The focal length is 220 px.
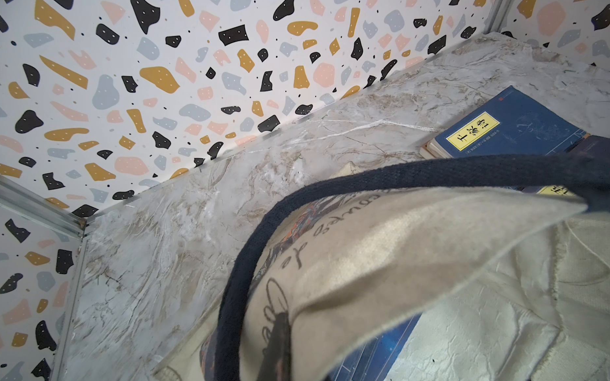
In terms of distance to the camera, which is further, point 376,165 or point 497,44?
point 497,44

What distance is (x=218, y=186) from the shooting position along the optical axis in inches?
18.90

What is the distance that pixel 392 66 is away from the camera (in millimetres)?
606

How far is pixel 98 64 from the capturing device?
1.182ft

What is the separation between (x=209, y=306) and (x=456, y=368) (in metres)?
0.339

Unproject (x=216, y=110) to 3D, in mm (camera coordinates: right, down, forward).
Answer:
(-196, -165, 489)

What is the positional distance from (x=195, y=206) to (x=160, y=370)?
26.4 centimetres

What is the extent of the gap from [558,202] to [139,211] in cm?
60.7

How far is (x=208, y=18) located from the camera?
0.386 m

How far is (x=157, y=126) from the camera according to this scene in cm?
45.8

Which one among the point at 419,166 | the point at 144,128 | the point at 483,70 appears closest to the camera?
the point at 419,166

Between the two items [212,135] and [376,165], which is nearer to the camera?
[376,165]

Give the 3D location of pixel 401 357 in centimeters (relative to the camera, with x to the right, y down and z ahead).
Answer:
(11.9, 19.3, 26.8)

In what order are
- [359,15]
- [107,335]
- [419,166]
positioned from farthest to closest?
[359,15] > [107,335] > [419,166]

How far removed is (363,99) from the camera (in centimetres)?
57.0

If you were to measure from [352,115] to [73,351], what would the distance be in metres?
0.669

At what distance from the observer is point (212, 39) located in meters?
0.407

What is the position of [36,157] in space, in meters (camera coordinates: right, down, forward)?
(-0.505, -0.059, 0.401)

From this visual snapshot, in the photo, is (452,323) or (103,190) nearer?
(452,323)

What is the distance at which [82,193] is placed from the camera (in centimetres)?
47.7

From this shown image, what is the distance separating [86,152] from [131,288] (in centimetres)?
27.5

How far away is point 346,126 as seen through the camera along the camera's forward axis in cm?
52.2

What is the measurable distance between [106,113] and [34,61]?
0.099 metres
